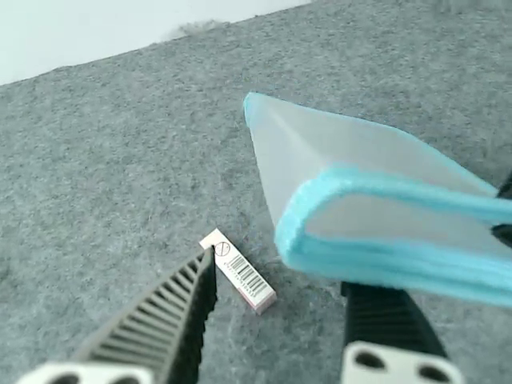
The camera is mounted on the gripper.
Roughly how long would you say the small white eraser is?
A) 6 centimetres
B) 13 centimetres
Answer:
A
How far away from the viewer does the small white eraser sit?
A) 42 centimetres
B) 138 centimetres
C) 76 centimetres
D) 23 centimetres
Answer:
D
